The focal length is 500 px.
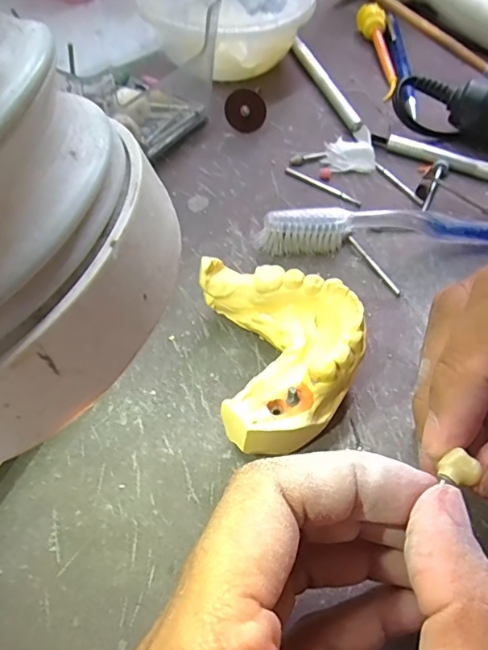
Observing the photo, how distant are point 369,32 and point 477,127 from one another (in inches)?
4.96

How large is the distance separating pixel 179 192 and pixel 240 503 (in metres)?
0.184

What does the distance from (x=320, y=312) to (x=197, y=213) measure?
92 mm

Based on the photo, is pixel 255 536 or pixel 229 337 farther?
pixel 229 337

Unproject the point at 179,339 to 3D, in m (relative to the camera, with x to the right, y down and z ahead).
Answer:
(-0.026, 0.006, 0.203)

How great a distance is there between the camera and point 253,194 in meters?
0.253

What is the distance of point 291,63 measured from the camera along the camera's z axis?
32.6 cm

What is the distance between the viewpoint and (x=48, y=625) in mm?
146

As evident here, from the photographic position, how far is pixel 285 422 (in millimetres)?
160

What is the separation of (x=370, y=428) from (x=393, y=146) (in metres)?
0.165

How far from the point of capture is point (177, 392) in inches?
7.45

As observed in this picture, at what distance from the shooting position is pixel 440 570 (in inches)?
3.89

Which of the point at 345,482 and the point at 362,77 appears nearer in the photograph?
the point at 345,482

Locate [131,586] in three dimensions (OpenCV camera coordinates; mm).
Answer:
(-35, 80, 153)

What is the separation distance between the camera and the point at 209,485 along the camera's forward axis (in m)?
0.170

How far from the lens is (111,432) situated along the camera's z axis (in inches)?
7.06

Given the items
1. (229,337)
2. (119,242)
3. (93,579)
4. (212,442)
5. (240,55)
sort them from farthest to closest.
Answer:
(240,55) > (229,337) > (212,442) > (93,579) > (119,242)

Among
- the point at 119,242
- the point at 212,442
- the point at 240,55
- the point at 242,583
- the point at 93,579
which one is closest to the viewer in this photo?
the point at 119,242

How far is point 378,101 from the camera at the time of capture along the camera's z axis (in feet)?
0.983

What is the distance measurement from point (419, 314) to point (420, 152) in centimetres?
10.5

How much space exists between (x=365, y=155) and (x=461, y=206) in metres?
0.055

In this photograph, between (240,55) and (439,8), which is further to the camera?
(439,8)

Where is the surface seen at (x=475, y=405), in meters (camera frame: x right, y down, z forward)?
(0.054, 0.019, 0.116)
